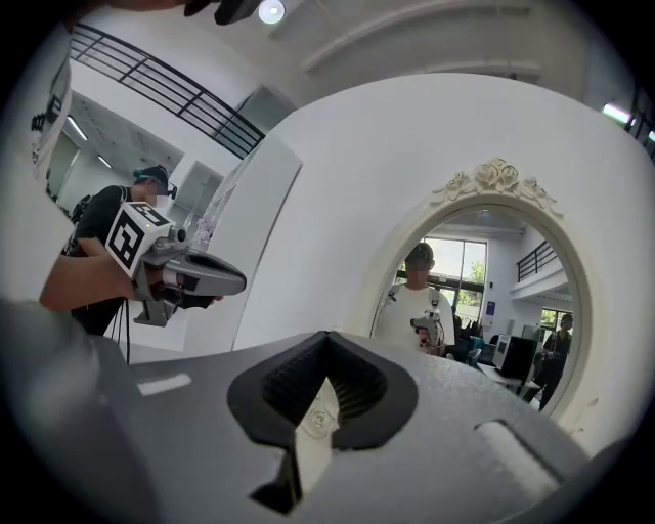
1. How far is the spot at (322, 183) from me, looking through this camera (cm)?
64.8cm
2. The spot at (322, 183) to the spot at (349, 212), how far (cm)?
25.2cm
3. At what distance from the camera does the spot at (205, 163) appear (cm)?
191.0cm
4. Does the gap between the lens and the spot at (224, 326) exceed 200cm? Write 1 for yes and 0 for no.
0
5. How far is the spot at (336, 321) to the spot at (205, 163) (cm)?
302.9cm
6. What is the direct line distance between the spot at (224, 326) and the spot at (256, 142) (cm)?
354.3cm
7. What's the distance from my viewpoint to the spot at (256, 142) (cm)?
266.0cm
